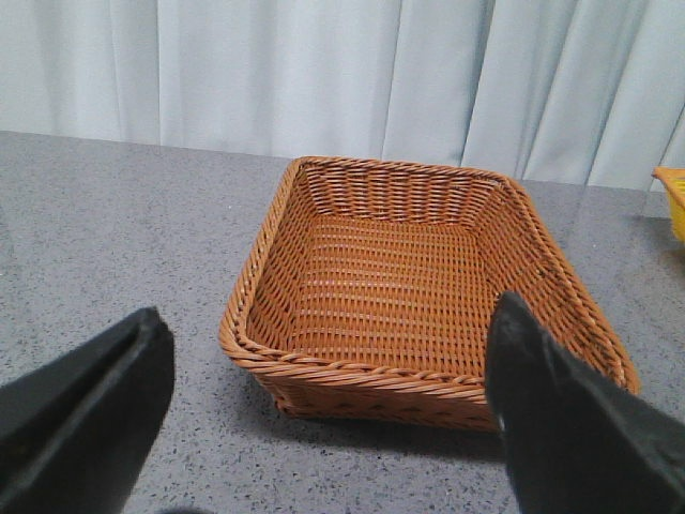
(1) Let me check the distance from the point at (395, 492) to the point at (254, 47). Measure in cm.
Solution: Straight line: 56.9 centimeters.
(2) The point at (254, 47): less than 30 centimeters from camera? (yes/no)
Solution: No.
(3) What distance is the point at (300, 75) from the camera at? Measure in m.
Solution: Around 0.706 meters.
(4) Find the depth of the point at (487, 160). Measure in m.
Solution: 0.750 meters.
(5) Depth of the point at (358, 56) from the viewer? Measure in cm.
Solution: Somewhere near 68.9 centimeters.
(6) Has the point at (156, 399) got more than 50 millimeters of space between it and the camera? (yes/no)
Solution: Yes.
